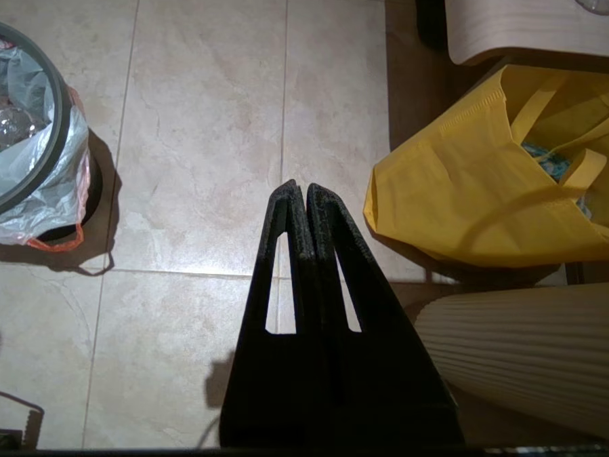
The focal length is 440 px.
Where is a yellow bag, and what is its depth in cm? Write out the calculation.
Position in the image: (467, 200)
Opposite edges: (533, 67), (533, 264)
Size in the image = 264 - 67 = 197 px
Real size ≈ 25.1 cm
Distance from the camera = focal length · real size / size in the image = 440 · 25.1 / 197 = 56.1 cm
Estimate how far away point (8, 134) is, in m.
0.573
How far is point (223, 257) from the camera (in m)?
0.786
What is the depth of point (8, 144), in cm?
57.7
